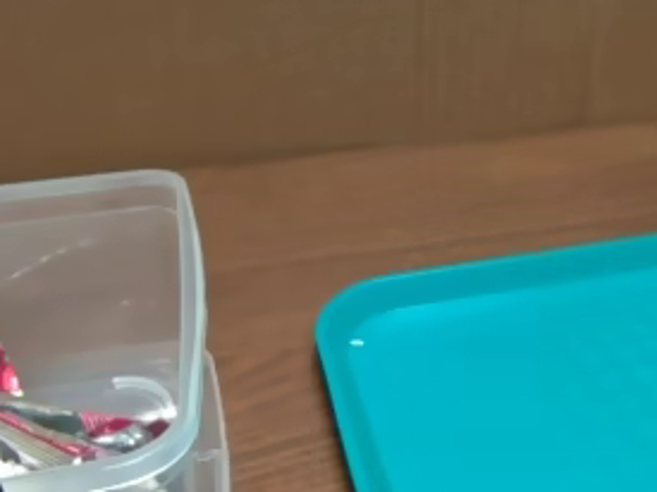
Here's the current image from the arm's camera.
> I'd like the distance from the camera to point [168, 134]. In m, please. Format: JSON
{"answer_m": 0.600}
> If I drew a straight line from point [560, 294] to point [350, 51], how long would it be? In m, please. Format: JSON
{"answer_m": 0.262}
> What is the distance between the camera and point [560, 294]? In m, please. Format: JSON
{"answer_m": 0.428}
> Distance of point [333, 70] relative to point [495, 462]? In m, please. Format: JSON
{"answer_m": 0.357}
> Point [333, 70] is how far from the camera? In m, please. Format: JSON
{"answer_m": 0.592}
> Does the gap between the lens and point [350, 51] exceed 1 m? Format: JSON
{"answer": false}
